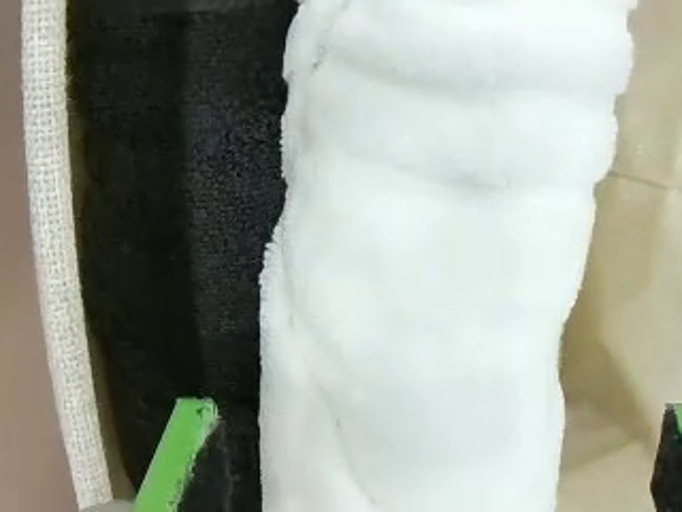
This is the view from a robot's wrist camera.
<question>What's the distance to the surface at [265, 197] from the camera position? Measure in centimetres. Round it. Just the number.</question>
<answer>20</answer>
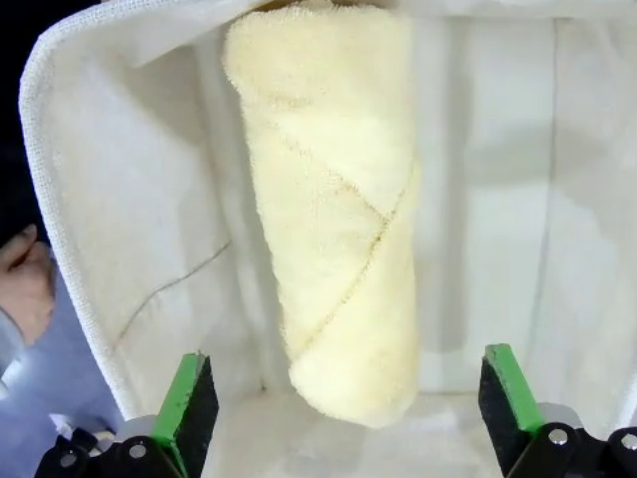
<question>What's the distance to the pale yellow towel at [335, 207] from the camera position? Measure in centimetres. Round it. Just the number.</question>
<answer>20</answer>
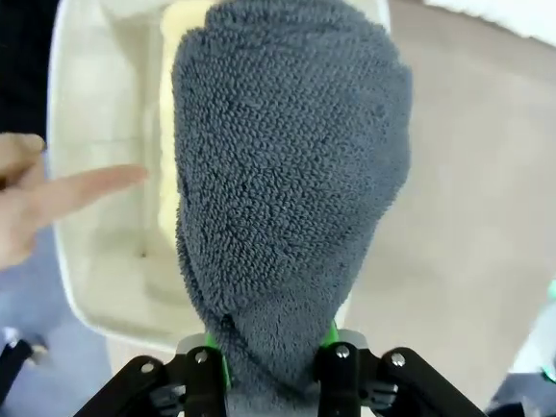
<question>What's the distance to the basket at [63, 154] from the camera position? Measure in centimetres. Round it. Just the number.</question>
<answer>22</answer>
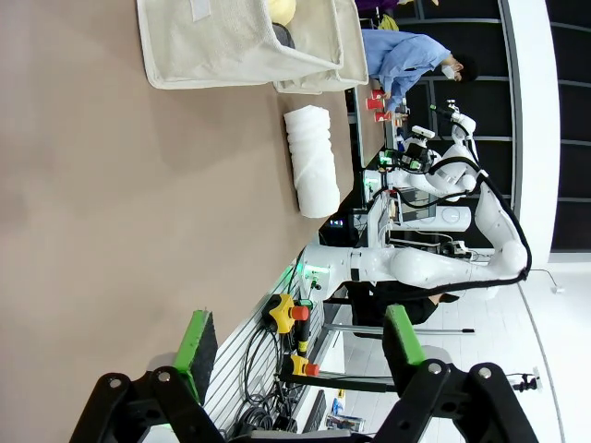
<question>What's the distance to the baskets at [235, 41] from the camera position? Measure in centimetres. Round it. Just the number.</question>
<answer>25</answer>
